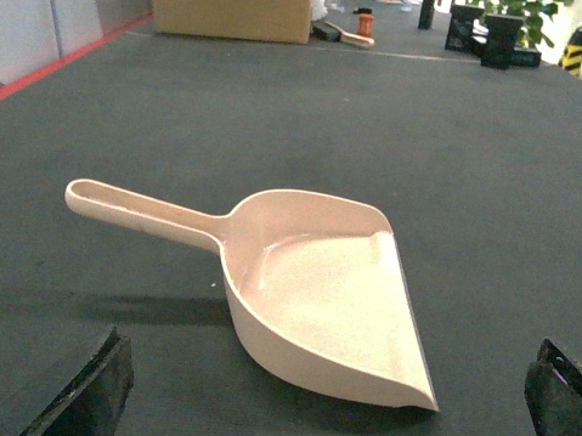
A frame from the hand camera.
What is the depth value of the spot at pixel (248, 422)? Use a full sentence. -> Seen from the camera, the spot at pixel (248, 422) lies at a depth of 32.0 centimetres.
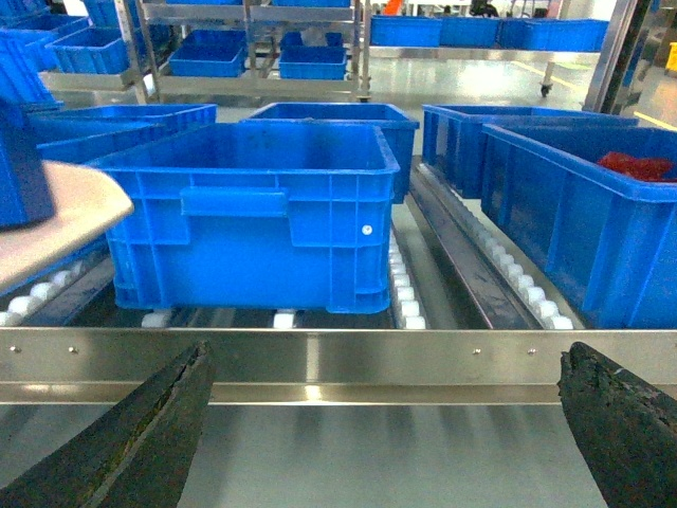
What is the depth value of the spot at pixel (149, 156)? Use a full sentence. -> Seen from the camera, the spot at pixel (149, 156) lies at a depth of 54.0 centimetres.
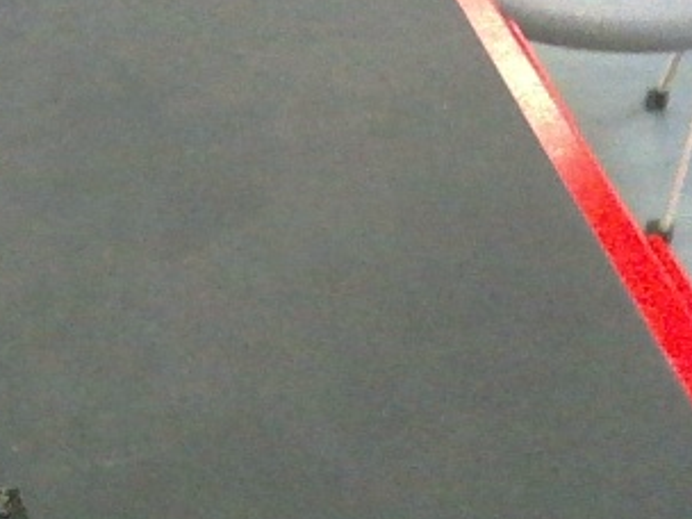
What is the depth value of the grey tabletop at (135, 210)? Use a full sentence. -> Seen from the camera, the grey tabletop at (135, 210) lies at a depth of 52.6 centimetres.
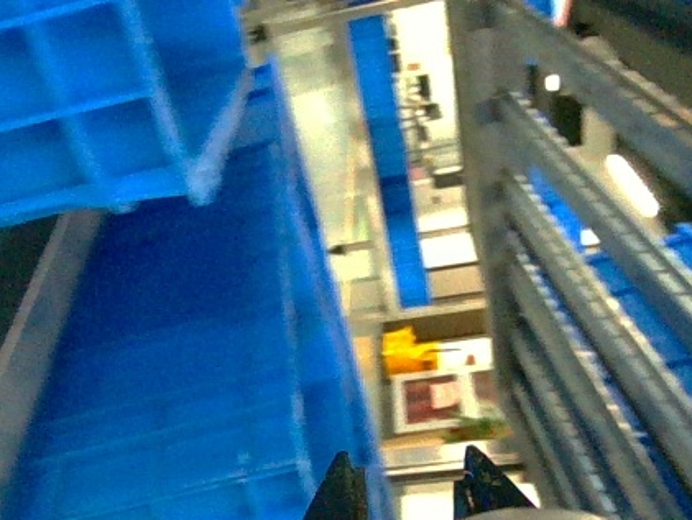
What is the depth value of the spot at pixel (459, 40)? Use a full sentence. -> Seen from the camera, the spot at pixel (459, 40) lies at a depth of 113.4 centimetres.
